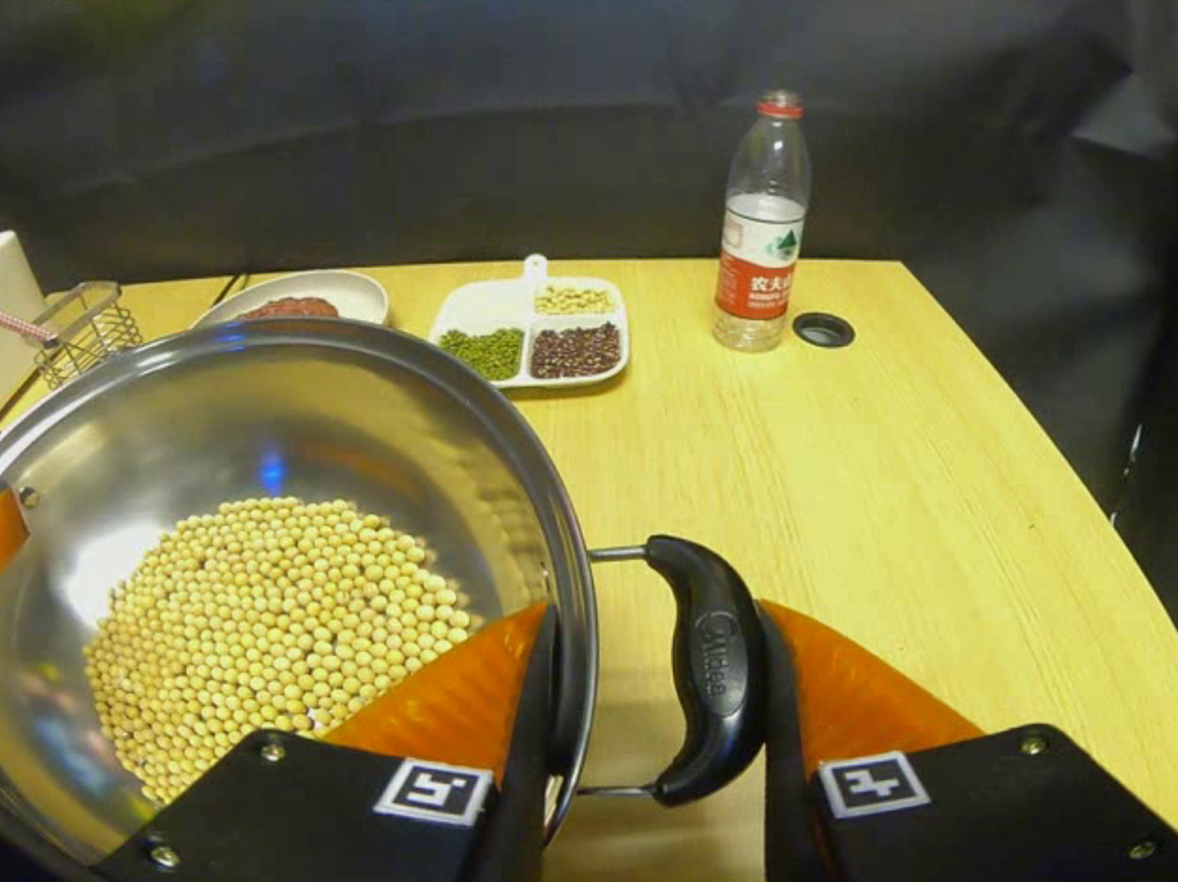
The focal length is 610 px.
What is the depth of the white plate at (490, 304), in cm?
53.1
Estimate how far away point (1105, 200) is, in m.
0.528
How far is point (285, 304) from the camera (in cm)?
49.5
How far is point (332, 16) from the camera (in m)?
0.449
